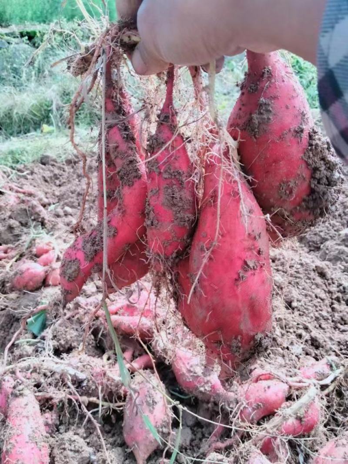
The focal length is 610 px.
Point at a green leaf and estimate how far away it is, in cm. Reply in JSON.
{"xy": [118, 350], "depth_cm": 49.5}
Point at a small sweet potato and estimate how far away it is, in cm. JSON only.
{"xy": [229, 267], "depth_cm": 47.7}
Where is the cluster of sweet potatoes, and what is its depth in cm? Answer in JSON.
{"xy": [209, 219], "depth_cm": 48.1}
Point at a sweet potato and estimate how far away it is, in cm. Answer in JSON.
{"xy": [119, 215], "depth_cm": 51.8}
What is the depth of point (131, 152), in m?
0.521
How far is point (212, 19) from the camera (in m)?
0.393
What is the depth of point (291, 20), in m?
0.366
